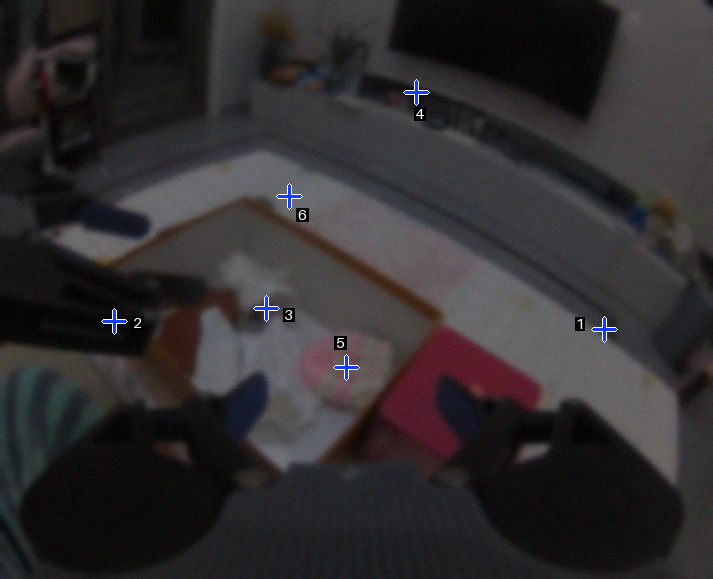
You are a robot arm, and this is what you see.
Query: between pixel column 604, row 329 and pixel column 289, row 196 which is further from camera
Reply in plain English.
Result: Pixel column 604, row 329, it's more distant.
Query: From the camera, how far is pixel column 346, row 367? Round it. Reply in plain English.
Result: 14 inches, roughly.
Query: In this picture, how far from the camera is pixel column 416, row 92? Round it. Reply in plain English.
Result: Looks like 70 inches.
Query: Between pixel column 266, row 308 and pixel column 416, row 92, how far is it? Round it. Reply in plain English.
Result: 75 inches
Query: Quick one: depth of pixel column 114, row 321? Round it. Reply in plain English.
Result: 4 inches or so.
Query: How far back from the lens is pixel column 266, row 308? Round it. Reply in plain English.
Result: Roughly 14 inches.
